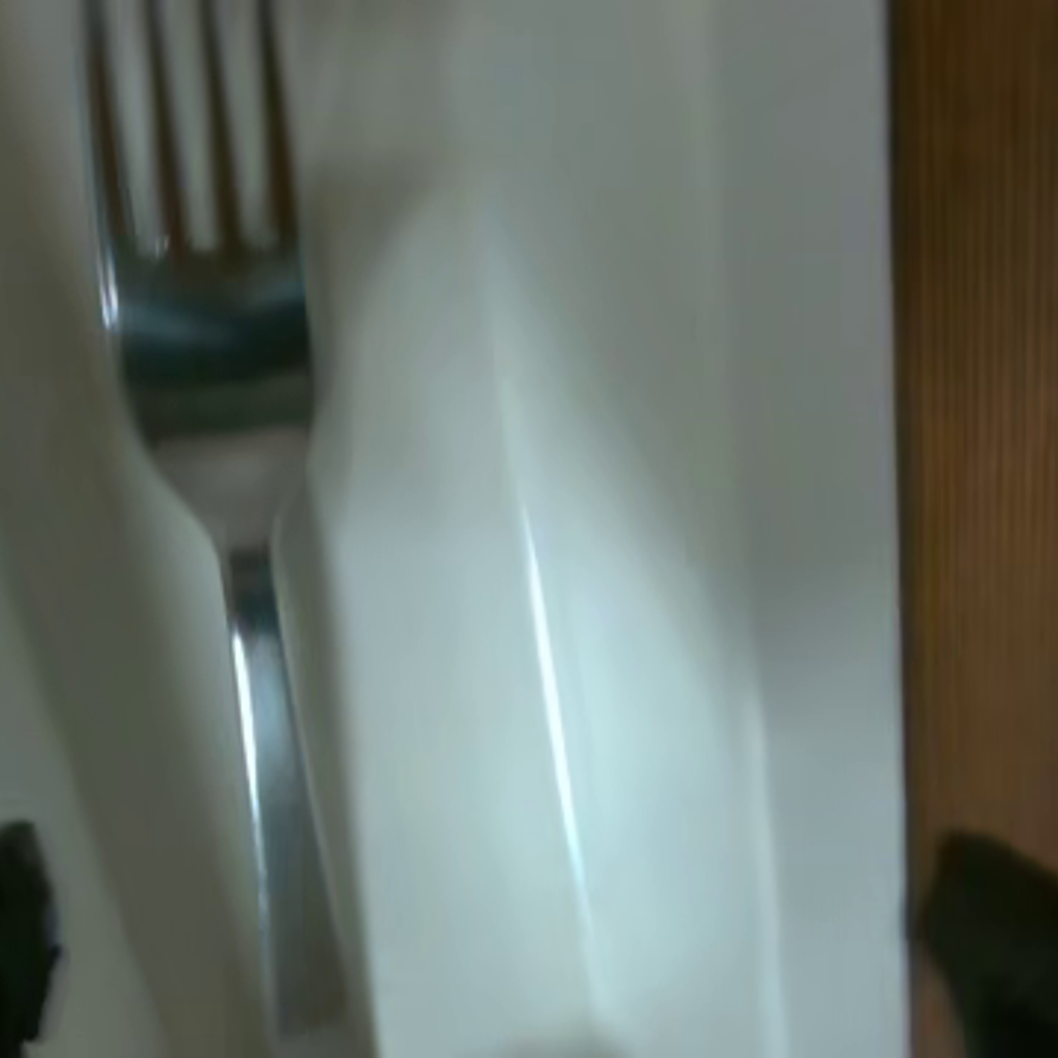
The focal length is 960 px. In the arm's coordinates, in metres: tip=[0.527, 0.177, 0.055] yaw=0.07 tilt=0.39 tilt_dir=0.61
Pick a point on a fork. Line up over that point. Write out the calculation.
Fork: at (213, 351)
Where the gripper would land: (363, 668)
Gap right in the picture: about -0.021 m
Gap up in the picture: about 0.050 m
Picture right, in the arm's axes = (cos(yaw), sin(yaw)) = (cos(0.07), sin(0.07)) = (0.998, 0.070)
Picture up, in the arm's axes = (-sin(yaw), cos(yaw)) = (-0.070, 0.998)
Move = gap right * picture right + gap up * picture up = -0.021 * (0.998, 0.070) + 0.050 * (-0.070, 0.998) = (-0.024, 0.048) m
New position = tip + move = (0.527, 0.177) + (-0.024, 0.048) = (0.503, 0.225) m
Distance to move = sqrt((-0.024)^2 + 0.048^2) = 0.054 m
Lined up before moving (within 0.02 m)? 0.054 >= 0.02, so no
